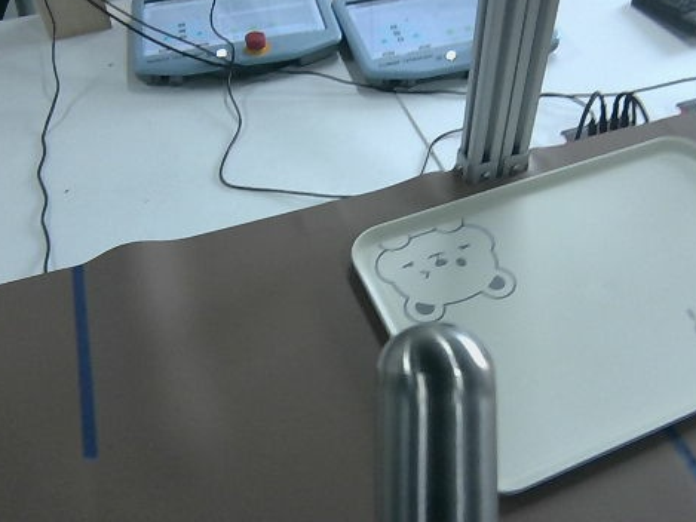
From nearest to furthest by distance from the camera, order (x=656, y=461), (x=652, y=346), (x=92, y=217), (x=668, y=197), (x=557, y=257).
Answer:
(x=656, y=461) < (x=652, y=346) < (x=557, y=257) < (x=668, y=197) < (x=92, y=217)

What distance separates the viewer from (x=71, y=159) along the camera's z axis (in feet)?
2.690

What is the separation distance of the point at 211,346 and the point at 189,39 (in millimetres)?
535

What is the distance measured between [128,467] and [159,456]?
22mm

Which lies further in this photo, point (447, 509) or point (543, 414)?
point (543, 414)

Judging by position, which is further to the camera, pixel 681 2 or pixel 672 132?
pixel 681 2

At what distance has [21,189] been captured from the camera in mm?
787

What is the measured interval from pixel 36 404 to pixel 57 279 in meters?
0.125

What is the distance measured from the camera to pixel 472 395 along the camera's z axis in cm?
11.4

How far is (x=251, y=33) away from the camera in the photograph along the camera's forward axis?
36.03 inches

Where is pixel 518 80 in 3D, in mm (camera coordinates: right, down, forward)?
(143, -151, 572)

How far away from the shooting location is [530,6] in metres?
0.539

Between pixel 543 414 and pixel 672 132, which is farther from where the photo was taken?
pixel 672 132

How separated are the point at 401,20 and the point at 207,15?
0.882ft

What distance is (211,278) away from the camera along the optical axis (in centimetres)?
59.7

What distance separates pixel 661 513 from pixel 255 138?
59.3cm

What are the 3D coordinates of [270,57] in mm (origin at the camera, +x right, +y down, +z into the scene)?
(-99, -264, 900)

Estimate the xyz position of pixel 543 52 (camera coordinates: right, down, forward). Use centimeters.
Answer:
(16.0, -17.1, 55.9)

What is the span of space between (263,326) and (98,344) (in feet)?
0.421

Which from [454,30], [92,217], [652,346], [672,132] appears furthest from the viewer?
[454,30]

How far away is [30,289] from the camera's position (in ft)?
1.964

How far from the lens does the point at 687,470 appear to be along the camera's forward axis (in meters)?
0.457

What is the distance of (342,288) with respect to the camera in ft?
1.935
